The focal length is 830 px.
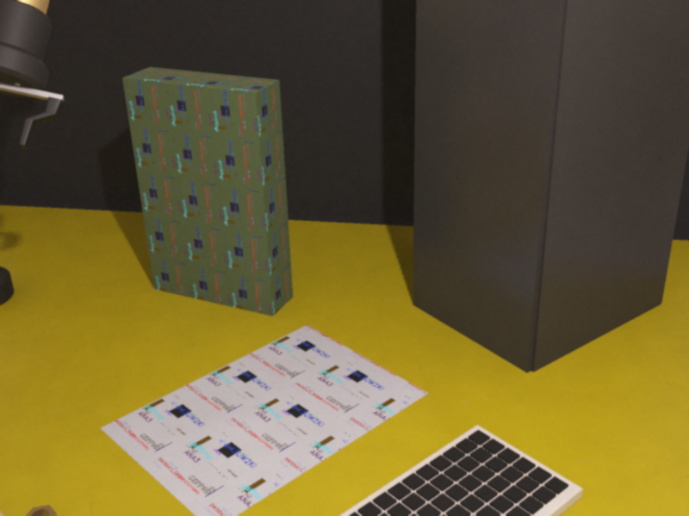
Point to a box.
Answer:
(213, 186)

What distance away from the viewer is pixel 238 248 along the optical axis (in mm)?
1078

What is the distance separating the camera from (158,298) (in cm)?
115.4

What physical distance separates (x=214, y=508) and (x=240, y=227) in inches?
15.25

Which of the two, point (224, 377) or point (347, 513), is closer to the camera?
point (347, 513)

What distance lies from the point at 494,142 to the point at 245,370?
394 mm

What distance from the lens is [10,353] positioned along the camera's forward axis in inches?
40.96

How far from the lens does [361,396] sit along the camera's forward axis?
3.088 feet

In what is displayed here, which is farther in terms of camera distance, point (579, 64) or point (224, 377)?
point (224, 377)

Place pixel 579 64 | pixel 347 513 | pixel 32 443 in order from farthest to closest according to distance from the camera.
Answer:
1. pixel 32 443
2. pixel 579 64
3. pixel 347 513

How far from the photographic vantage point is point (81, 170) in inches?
57.04

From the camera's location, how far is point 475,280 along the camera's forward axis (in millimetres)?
999

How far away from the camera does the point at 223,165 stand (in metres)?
1.030

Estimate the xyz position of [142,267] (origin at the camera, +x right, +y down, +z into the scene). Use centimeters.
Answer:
(-30.1, 1.3, 124.1)

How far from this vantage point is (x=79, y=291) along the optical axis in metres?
1.180

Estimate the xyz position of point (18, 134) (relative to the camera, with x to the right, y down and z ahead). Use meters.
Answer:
(-0.564, -0.214, 1.438)

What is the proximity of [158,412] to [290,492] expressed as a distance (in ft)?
0.663

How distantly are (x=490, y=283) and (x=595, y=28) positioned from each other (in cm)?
31.1
